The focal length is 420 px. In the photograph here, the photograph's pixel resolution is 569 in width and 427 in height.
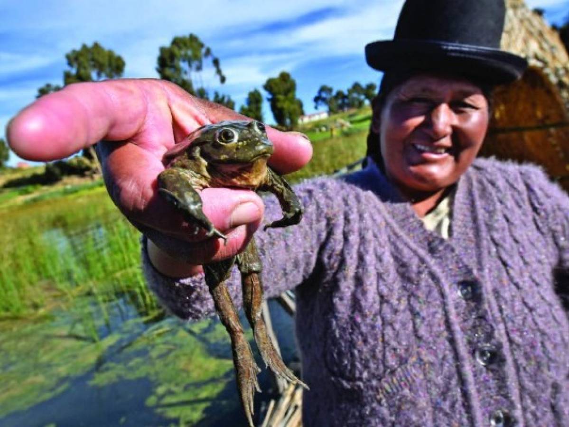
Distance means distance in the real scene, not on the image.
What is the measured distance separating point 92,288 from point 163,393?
2.61 meters

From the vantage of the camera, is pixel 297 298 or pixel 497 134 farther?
pixel 497 134

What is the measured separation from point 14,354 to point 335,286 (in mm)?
5028

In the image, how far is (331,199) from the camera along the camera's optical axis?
191cm

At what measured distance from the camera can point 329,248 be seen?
1849 millimetres

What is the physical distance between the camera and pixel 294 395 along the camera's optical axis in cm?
303

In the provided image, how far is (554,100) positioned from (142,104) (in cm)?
411

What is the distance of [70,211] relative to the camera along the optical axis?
15102mm

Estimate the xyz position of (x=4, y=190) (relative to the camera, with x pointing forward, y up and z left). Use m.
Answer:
(38.44, 2.17, 25.90)

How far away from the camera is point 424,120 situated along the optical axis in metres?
2.03

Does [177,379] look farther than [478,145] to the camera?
Yes

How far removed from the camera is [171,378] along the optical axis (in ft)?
14.2

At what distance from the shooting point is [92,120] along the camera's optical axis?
2.33ft

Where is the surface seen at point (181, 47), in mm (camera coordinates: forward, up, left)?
(27125, 10858, 6691)

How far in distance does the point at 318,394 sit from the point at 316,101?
79304 mm

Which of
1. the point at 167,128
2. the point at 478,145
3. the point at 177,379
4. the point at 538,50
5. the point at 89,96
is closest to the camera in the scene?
the point at 89,96

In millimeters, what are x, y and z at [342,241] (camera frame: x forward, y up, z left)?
(1851, -124, -258)

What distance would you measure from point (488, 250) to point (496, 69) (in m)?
0.85

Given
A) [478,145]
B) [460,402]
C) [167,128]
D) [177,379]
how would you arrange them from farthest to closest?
[177,379], [478,145], [460,402], [167,128]

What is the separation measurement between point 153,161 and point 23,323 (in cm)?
606

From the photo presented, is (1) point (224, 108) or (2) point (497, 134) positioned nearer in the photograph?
(1) point (224, 108)

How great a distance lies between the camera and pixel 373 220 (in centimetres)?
192

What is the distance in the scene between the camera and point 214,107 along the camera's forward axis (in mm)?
1029
